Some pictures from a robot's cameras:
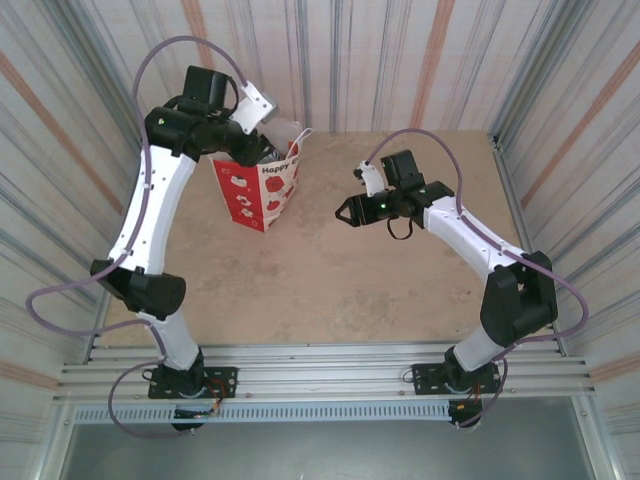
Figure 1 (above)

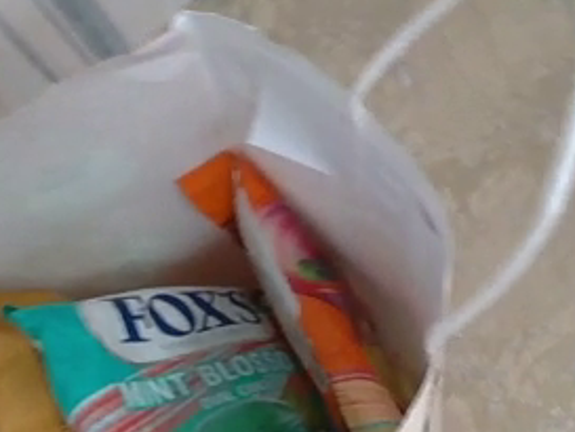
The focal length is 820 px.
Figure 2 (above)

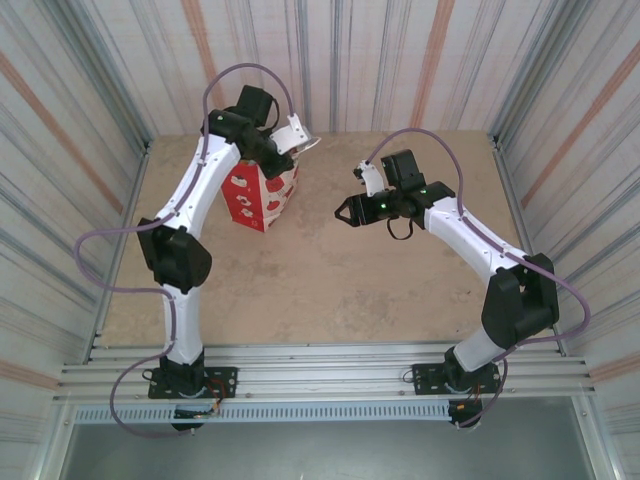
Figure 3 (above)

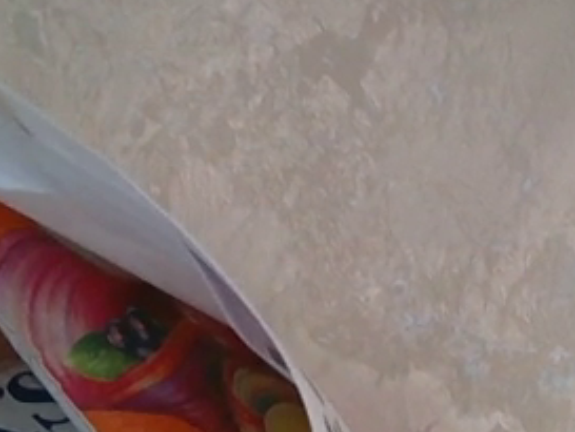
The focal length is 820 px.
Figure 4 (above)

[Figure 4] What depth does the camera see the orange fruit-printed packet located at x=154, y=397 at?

15.9 centimeters

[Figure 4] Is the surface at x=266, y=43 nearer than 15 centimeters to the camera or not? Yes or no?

no

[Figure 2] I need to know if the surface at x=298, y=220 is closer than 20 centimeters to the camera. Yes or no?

no

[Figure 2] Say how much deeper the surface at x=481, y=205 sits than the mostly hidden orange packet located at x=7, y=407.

17.9 centimeters

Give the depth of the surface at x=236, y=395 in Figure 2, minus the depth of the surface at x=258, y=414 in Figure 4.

14.0 centimeters

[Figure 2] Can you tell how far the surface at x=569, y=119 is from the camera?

47.7 centimeters

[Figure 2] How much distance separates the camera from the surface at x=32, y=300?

33.1 centimeters

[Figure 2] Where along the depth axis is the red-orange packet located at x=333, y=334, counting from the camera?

28.3 centimeters

